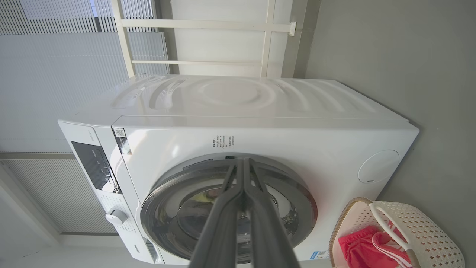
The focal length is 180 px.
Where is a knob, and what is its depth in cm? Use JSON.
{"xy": [116, 217], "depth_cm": 47.9}
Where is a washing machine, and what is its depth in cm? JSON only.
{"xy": [159, 135], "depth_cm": 36.0}
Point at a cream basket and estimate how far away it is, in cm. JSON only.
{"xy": [433, 251], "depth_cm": 29.2}
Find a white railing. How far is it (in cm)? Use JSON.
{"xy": [268, 27], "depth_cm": 92.0}
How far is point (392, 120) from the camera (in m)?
0.412
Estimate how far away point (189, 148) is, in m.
0.375
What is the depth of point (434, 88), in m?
0.355
